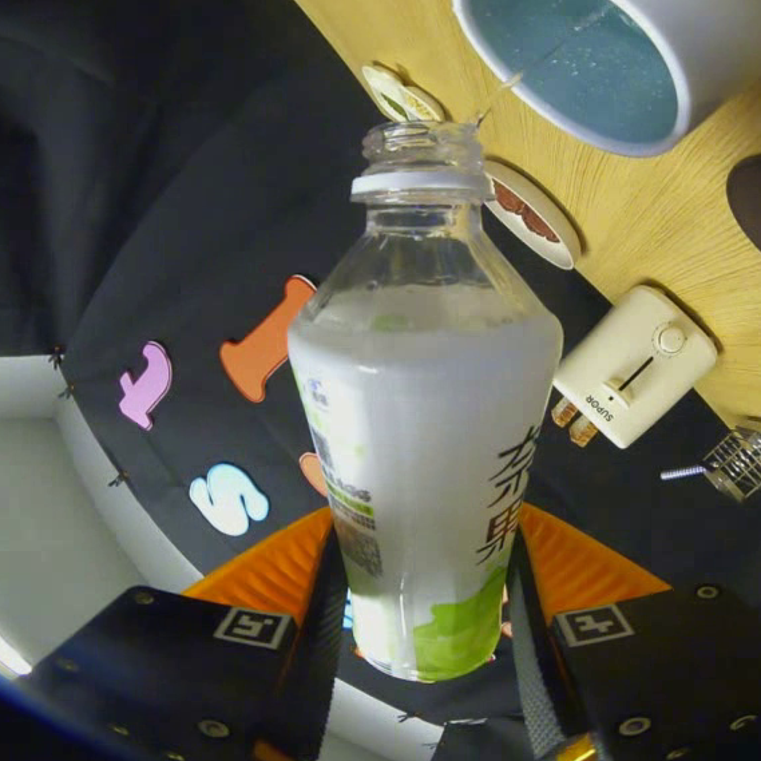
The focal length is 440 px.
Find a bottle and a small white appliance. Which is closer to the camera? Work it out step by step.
Bottle: at (421, 452), depth: about 7.9 cm
Small white appliance: at (634, 364), depth: about 36.8 cm
Comparison: 7.9 < 36.8
Closer: bottle
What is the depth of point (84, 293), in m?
1.098
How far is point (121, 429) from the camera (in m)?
1.037
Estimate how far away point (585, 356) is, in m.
0.402
